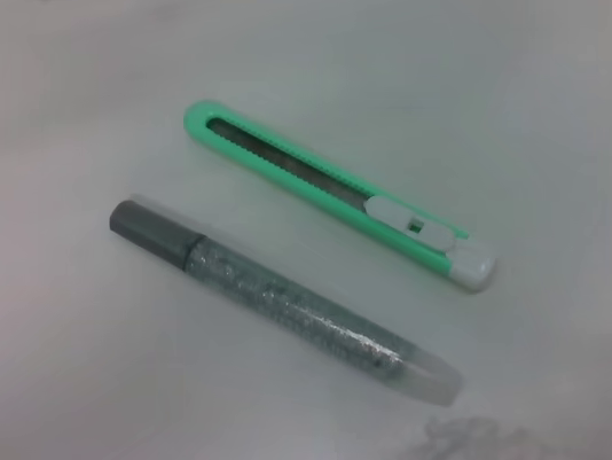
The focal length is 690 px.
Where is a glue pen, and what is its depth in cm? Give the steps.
Position in the image: (339, 333)
Endpoints: (115, 209), (455, 394)
Size in the image = √((455 − 115)² + (394 − 209)²) = 387 px
True size ≈ 13.2 cm
Distance = focal length × true size / size in the image = 690 × 13.2 / 387 = 23.5 cm
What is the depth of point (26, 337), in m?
0.236
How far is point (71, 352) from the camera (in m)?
0.233
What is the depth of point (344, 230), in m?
0.250
